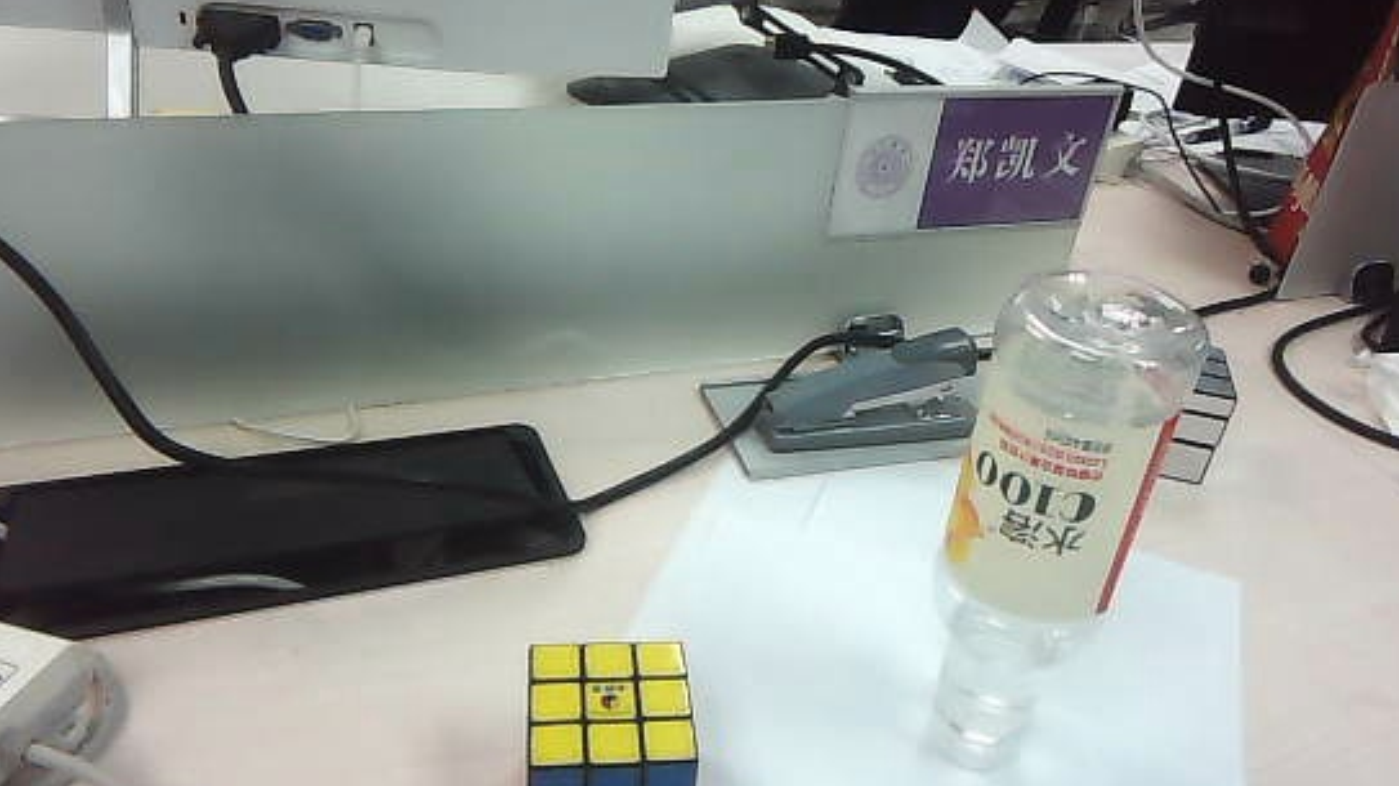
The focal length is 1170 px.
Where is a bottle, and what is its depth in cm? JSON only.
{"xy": [1098, 359], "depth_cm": 35.4}
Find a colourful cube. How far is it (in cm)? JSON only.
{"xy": [614, 728], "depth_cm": 39.6}
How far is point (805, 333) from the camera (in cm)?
72.2
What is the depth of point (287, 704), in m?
0.463
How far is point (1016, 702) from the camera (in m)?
0.451
